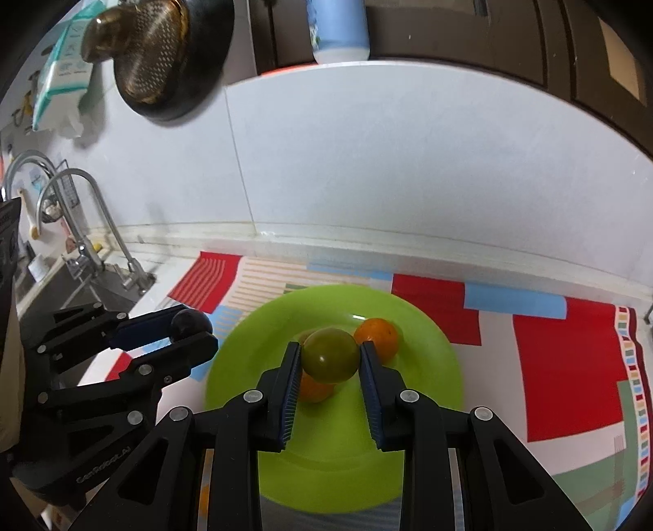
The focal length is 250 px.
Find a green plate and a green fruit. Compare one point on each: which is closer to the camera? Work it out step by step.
Green plate: pixel (332, 467), depth ≈ 14.6 cm
Green fruit: pixel (329, 353), depth ≈ 10.5 cm
Depths: 10.5 < 14.6
Closer to the camera: green fruit
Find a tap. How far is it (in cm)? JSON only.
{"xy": [139, 277], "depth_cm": 34.2}
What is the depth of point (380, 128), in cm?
20.2
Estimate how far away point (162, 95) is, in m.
0.180
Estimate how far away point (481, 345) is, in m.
0.218
